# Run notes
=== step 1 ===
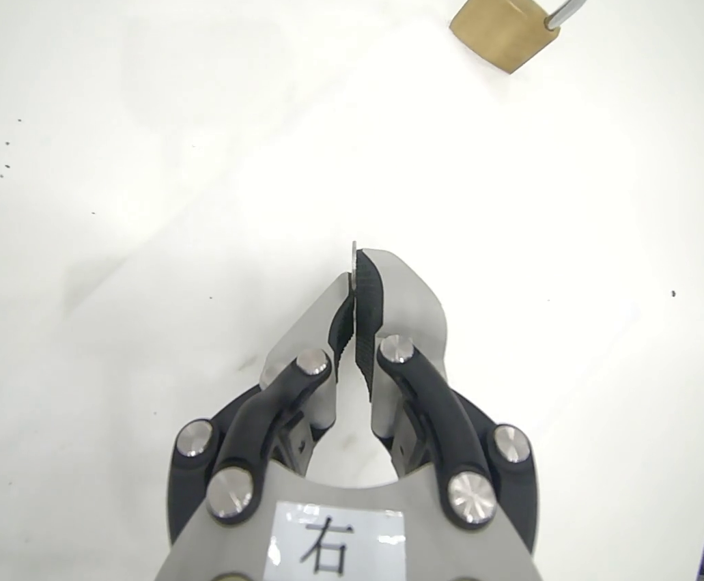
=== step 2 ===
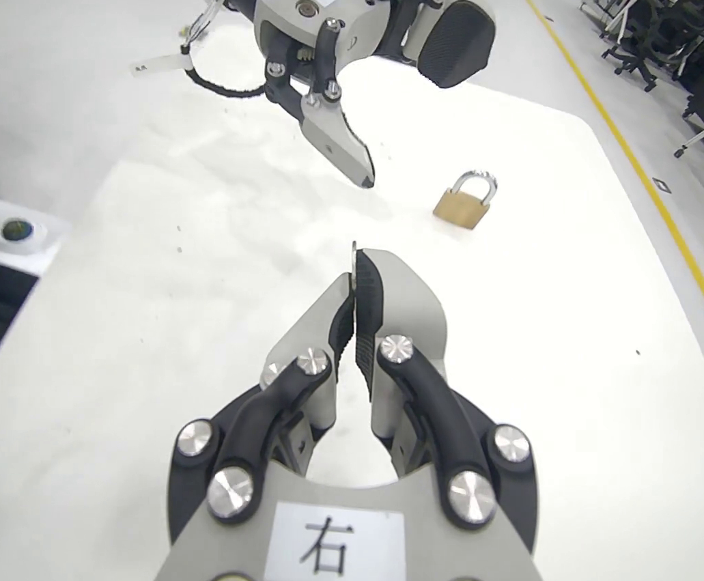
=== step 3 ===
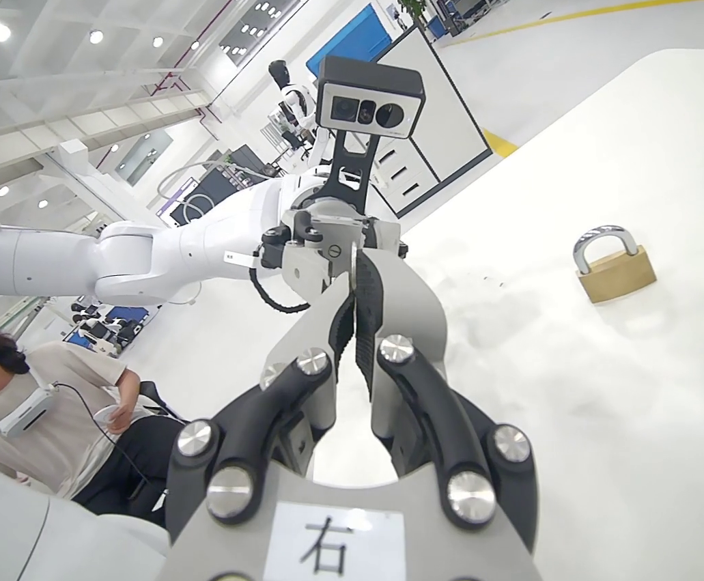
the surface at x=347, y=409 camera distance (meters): 0.358
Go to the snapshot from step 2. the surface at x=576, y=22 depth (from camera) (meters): 3.392
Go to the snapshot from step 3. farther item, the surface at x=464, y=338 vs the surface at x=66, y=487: surface at x=66, y=487
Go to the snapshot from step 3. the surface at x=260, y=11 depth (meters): 4.790
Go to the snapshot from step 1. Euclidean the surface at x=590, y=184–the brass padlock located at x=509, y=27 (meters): 0.101
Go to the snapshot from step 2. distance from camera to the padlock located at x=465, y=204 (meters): 0.306
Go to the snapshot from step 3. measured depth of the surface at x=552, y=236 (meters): 0.317
